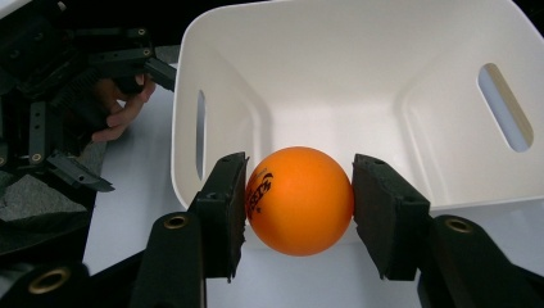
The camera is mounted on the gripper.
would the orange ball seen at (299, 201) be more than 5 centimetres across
no
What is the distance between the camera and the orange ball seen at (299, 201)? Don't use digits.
eight centimetres
